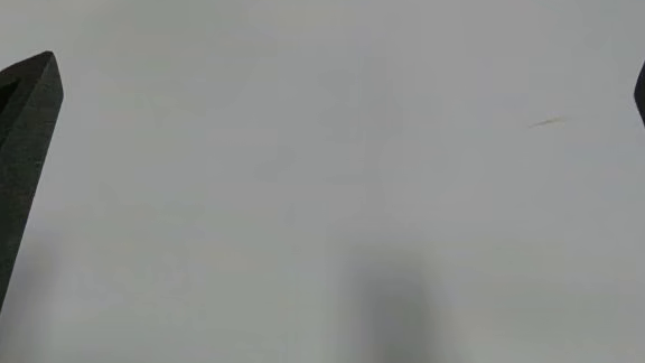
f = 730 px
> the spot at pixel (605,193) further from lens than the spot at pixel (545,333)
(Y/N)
Y.
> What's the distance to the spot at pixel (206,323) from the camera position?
About 22.4 centimeters.
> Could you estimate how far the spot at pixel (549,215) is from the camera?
About 27.5 centimeters.
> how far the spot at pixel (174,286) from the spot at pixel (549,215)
About 13.9 centimeters.
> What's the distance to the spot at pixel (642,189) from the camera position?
About 29.2 centimeters.
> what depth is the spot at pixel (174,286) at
About 23.0 centimeters.
